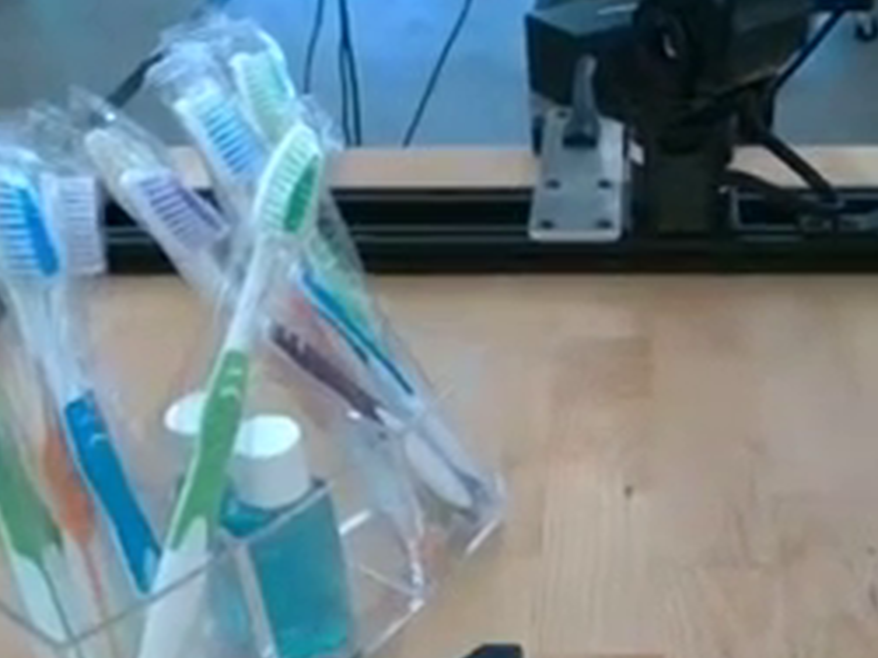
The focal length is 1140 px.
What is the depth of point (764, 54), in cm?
56.3
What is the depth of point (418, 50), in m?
3.39
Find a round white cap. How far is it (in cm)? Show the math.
Location: (267, 449)
Opposite edges: (271, 414), (271, 509)
Apparent size = 509 - 414 = 95 px
Actual size ≈ 2.9 cm
Depth = focal length · actual size / apparent size = 1140 · 2.9 / 95 = 34.8 cm
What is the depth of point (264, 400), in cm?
36.2
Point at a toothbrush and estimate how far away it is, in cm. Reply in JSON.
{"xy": [299, 159], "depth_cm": 31.0}
